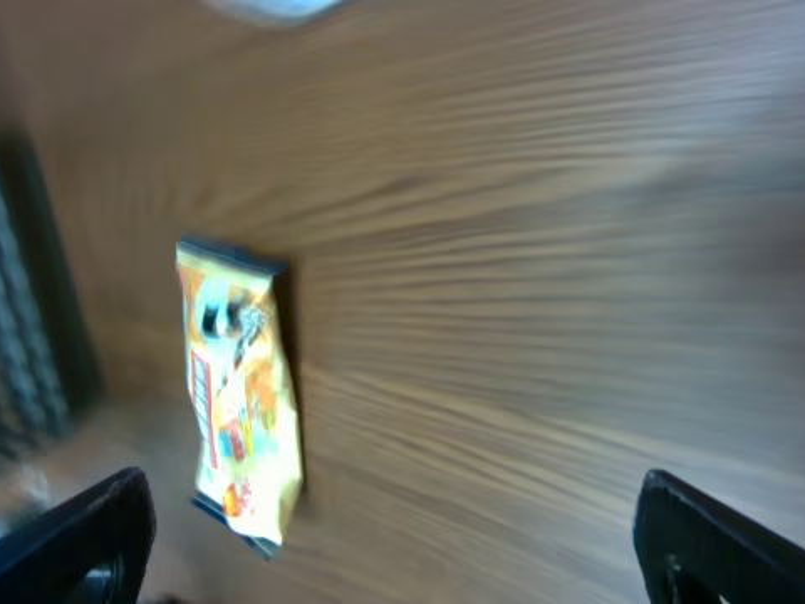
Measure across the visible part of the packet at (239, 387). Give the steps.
Actual size ≈ 21.6 cm
Edge pixels: (230, 247), (251, 545)
Apparent size = √((251 − 230)² + (545 − 247)²) = 299 px
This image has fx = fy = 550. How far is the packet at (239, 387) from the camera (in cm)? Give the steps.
Distance from the camera = focal length × actual size / apparent size = 550 × 21.6 / 299 = 39.7 cm
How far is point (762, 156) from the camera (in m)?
0.187
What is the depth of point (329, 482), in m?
0.389
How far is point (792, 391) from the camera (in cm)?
19.9
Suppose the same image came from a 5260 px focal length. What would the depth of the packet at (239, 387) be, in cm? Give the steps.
Distance from the camera = focal length × actual size / apparent size = 5260 × 21.6 / 299 = 380.0 cm
